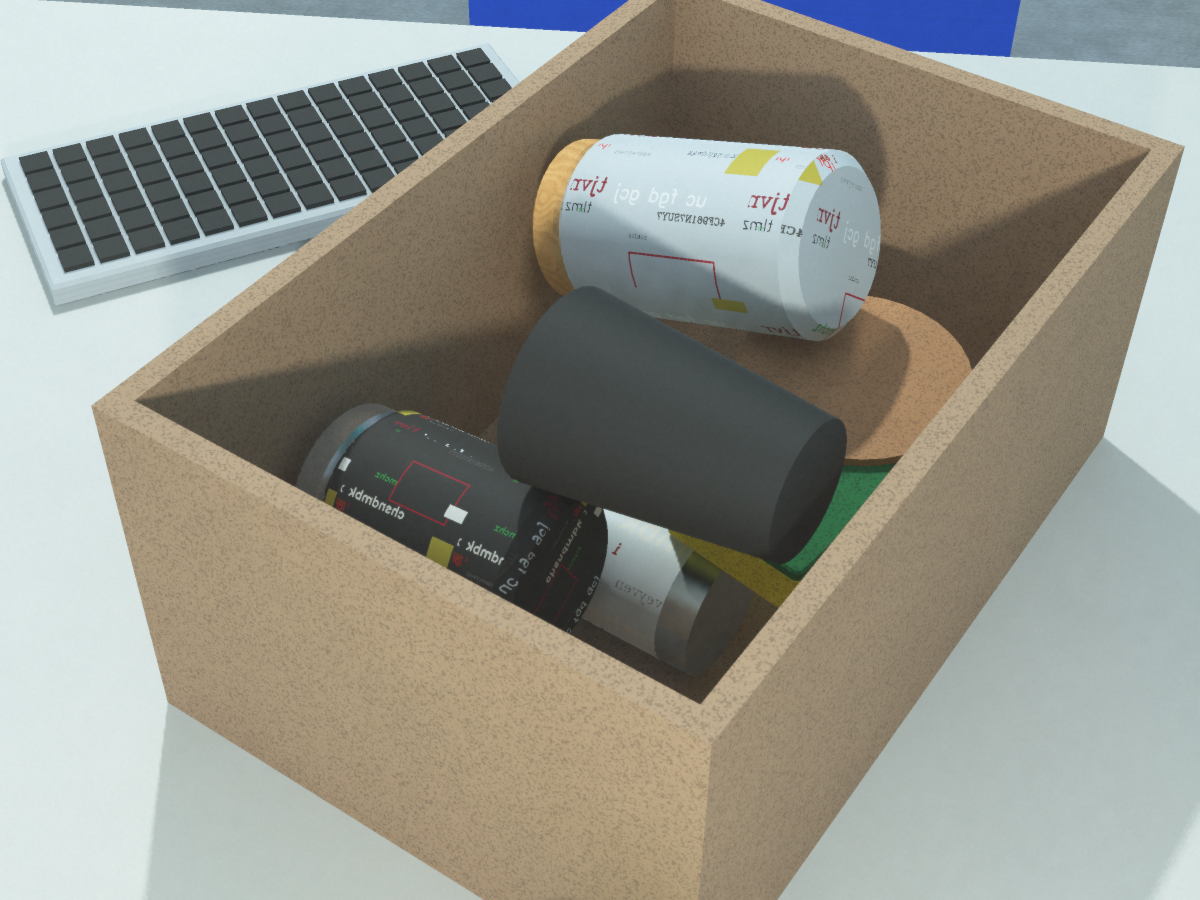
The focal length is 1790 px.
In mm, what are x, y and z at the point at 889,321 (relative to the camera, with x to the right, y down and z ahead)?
(126, -56, 777)

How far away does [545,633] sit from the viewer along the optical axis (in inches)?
22.11

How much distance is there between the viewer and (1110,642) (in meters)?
0.782

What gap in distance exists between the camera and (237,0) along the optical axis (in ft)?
8.033

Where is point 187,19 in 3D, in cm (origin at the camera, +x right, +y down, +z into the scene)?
(-26.6, -27.7, 115.1)

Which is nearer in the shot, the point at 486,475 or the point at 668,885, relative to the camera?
the point at 668,885

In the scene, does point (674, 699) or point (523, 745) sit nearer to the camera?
point (674, 699)

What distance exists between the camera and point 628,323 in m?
0.648

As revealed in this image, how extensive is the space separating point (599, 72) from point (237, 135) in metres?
0.291

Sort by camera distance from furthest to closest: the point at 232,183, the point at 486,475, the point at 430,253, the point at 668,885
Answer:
the point at 232,183
the point at 430,253
the point at 486,475
the point at 668,885

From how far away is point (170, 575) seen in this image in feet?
2.230

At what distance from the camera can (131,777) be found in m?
0.726

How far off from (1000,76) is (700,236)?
1.503ft

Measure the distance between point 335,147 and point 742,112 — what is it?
0.264 meters

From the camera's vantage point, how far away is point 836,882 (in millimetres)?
693

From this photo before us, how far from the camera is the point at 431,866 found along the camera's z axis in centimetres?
69.7

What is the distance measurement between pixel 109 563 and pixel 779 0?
146.3 centimetres
